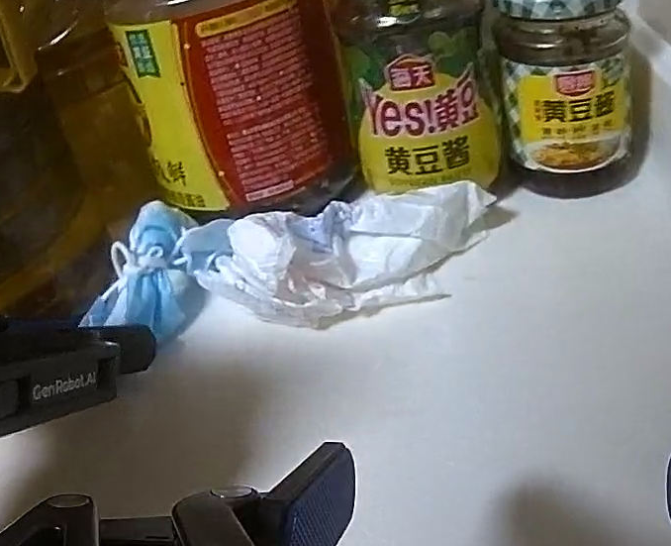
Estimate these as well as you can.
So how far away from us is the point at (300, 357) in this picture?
about 11.6 inches
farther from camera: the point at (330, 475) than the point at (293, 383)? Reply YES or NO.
NO
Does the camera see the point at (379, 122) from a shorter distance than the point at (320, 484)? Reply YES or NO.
NO
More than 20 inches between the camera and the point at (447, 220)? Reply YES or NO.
NO
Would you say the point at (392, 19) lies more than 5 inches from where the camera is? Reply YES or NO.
YES
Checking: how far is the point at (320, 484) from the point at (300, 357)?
about 7.1 inches
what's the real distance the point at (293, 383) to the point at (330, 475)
about 6.5 inches
